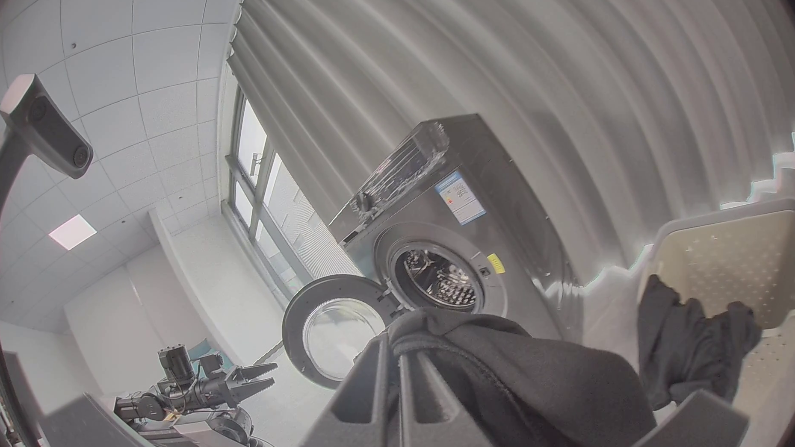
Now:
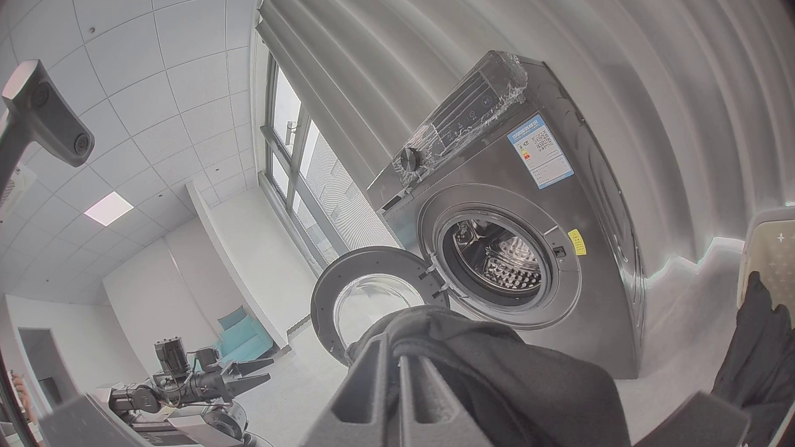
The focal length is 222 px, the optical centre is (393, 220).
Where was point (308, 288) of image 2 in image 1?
[273, 318]
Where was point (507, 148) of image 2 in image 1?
[435, 195]
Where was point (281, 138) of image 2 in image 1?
[245, 168]
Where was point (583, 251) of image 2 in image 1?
[502, 270]
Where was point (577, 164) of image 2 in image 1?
[491, 204]
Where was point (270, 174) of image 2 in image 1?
[233, 203]
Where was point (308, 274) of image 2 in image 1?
[272, 304]
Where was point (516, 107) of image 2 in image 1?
[439, 166]
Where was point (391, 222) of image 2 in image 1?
[351, 253]
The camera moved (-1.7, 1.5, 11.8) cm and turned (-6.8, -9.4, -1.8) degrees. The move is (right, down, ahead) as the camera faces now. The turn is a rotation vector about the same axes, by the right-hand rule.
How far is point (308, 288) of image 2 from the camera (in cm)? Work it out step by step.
Same point in image 1: (273, 318)
Lens distortion: too large to triangulate
Depth ~ 385.3 cm
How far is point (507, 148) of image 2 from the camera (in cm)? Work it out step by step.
Same point in image 1: (435, 195)
Lens distortion: too large to triangulate
Depth ~ 34.8 cm
